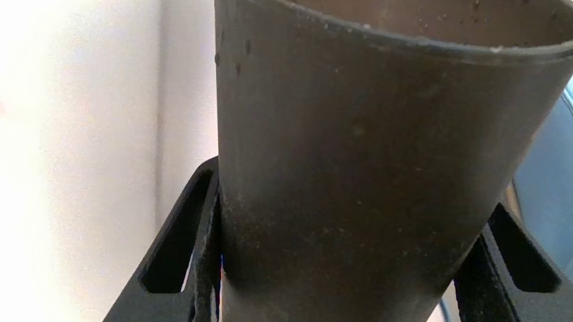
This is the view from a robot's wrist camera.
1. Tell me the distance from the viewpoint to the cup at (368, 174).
Its depth is about 67 mm.
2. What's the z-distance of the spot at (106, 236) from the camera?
The spot at (106, 236) sits about 130 mm away.
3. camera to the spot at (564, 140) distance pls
I'd estimate 565 mm.
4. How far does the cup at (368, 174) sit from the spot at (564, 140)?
~621 mm
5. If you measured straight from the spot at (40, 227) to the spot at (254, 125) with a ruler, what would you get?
About 81 mm.
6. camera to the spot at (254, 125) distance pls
Roughly 74 mm.
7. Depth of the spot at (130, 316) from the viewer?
Estimated at 82 mm.
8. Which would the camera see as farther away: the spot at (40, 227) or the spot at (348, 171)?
It's the spot at (40, 227).
